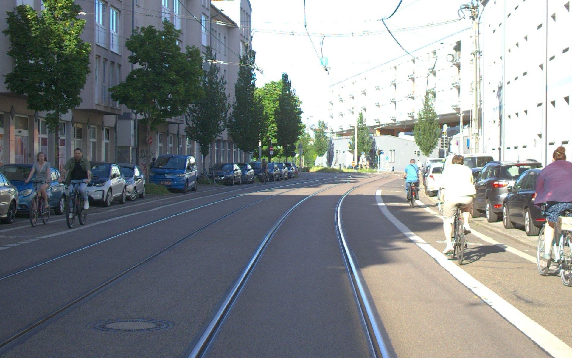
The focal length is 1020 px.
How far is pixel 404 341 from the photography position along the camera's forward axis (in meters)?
8.80

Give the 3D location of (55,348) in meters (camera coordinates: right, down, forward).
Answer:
(-1.86, 1.40, 8.31)

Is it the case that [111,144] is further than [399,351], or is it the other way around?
[111,144]

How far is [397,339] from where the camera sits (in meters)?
8.76

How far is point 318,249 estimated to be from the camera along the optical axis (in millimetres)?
17493

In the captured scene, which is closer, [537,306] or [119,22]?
[537,306]

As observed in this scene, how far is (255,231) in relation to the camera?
70.8ft

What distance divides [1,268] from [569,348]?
8.42m

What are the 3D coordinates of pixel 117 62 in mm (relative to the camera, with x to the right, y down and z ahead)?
(-8022, -5381, 49136)

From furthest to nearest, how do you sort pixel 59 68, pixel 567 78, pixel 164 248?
pixel 567 78 > pixel 59 68 > pixel 164 248

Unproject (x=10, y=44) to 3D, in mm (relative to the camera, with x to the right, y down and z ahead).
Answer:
(-9408, -4483, 35084)

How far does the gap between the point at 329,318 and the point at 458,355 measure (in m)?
2.02

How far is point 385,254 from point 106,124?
3671 centimetres

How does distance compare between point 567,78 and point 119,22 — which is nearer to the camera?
point 567,78

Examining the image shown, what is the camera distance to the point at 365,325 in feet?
31.9

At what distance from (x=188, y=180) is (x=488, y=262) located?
116ft

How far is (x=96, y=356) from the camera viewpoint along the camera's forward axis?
7.94 metres

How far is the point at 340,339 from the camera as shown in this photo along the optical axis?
28.8 feet

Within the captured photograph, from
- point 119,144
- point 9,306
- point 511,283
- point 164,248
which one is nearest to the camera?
point 9,306

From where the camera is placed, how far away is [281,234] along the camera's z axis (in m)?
21.1

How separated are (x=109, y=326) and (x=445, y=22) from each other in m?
36.6

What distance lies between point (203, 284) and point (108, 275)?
1.60m

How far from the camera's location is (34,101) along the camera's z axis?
39.6m
